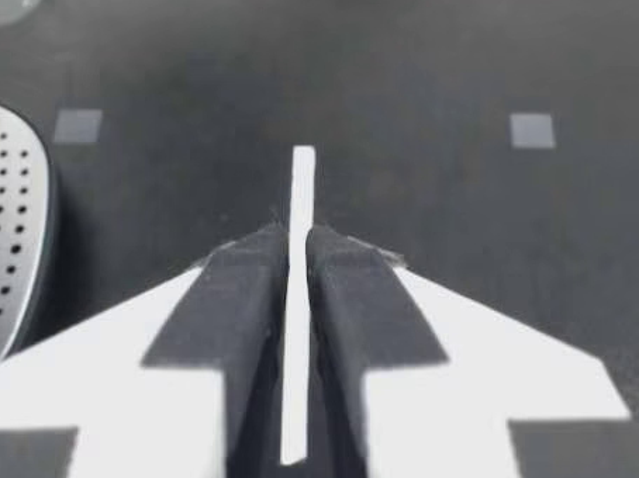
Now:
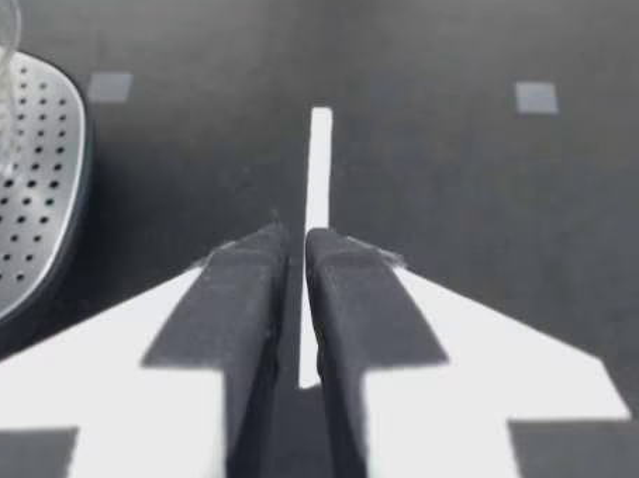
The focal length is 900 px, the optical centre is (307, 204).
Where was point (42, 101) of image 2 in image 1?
[3, 153]
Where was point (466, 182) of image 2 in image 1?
[456, 227]
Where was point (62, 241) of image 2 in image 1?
[25, 309]
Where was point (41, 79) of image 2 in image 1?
[1, 128]
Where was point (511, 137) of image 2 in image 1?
[504, 175]
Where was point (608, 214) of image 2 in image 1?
[607, 262]
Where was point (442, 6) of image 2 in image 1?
[432, 27]
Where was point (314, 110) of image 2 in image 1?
[296, 149]
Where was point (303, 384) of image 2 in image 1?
[283, 458]
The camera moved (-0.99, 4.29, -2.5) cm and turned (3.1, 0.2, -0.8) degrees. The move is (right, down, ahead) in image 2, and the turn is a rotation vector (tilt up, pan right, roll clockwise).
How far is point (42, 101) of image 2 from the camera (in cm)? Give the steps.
In image 1: (3, 153)
Lens distortion: small
Without the rotation = (3, 153) rotated by (-3.1, -0.2, 0.8) degrees = (0, 197)
Disparity in y = 197 - 101 = 96 px
Pixels from centre = 197 - 204 = -7 px
Depth = (focal length * move down - pixels from centre * move ahead) / disparity = (900 * 4.29 - (-7) * (-2.5)) / 96 = (3861 - 17.5) / 96 = 3843.5 / 96 = 40.0 cm
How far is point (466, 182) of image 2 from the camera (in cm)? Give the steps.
In image 1: (456, 227)
Lens distortion: small
Without the rotation = (456, 227) rotated by (-3.1, -0.2, 0.8) degrees = (453, 278)
Disparity in y = 278 - 182 = 96 px
Pixels from centre = 278 - 204 = 74 px
Depth = (focal length * move down - pixels from centre * move ahead) / disparity = (900 * 4.29 - 74 * (-2.5)) / 96 = (3861 - (-185)) / 96 = 4046 / 96 = 42.1 cm
